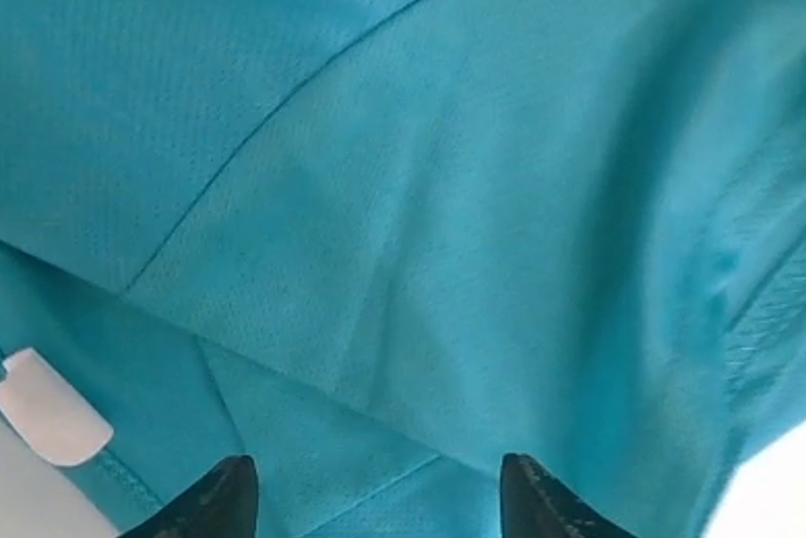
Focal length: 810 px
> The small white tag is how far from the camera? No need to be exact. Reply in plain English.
Around 0.16 metres.
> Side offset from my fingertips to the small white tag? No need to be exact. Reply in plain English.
From here, 0.07 metres to the left.
